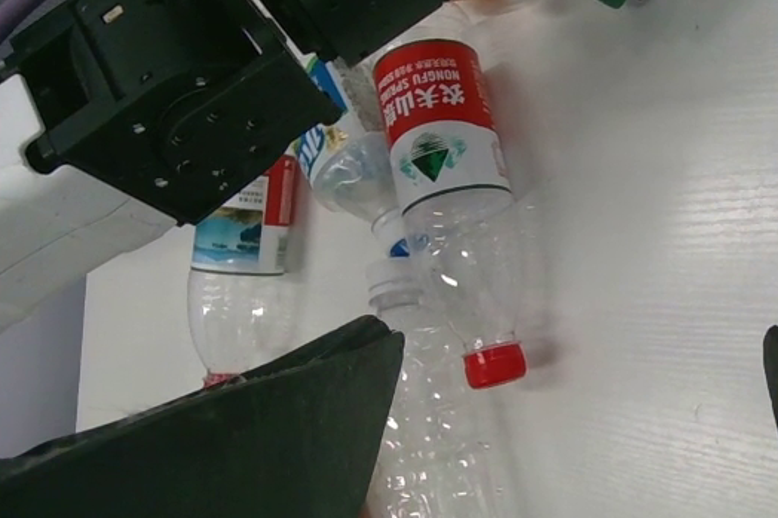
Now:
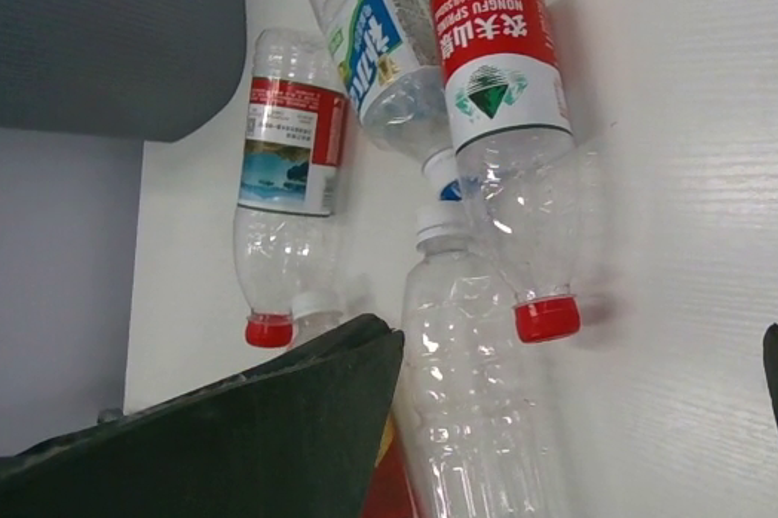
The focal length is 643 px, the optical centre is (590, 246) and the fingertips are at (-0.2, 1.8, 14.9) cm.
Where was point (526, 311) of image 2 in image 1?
[475, 359]
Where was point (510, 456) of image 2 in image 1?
[466, 498]
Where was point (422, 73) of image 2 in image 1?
[368, 139]
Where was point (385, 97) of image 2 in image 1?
[334, 162]
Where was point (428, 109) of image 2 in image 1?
[375, 170]
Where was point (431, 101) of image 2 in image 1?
[378, 163]
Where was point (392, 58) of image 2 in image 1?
[339, 126]
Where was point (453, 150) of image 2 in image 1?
[400, 210]
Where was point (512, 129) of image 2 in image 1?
[454, 191]
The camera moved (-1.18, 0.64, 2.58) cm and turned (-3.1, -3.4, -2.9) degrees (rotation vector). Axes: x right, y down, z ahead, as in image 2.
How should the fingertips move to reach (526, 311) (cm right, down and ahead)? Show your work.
In image 1: (475, 359)
Lens distortion: small, but there's too little parallax to triangulate reliably
Depth ≈ 31.9 cm
Right of the camera = (x − centre x) × depth ÷ focal length = (526 − 590) × 31.9 ÷ 643 = -3.2 cm
Down from the camera = (y − centre y) × depth ÷ focal length = (311 − 246) × 31.9 ÷ 643 = 3.2 cm
Offset = (right, down, depth) − fingertips = (-3.2, 3.2, 31.9) − (-0.2, 1.8, 14.9) = (-3.0, 1.4, 17.0) cm
Would the fingertips close on that exact spot? no
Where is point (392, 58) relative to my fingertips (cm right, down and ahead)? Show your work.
In image 1: (339, 126)
Lens distortion: small
With the camera's turn undone = (339, 126) rotated by (3.1, 3.4, 2.9) degrees = (386, 81)
Shift in y = 81 − 58 = 23 px
Pixels from centre = 81 − 246 = -165 px
Depth = (focal length × move down − pixels from centre × move ahead) ÷ shift = (643 × 0.64 − (-165) × 2.58) ÷ 23 = (411.52 − (-425.7)) ÷ 23 = 837.22 ÷ 23 = 36.4 cm
Right of the camera = (x − centre x) × depth ÷ focal length = (392 − 590) × 36.4 ÷ 643 = -11.2 cm
Down from the camera = (y − centre y) × depth ÷ focal length = (58 − 246) × 36.4 ÷ 643 = -10.6 cm
Offset = (right, down, depth) − fingertips = (-11.2, -10.6, 36.4) − (-0.2, 1.8, 14.9) = (-11.0, -12.4, 21.5) cm
Would the fingertips close on that exact spot? no
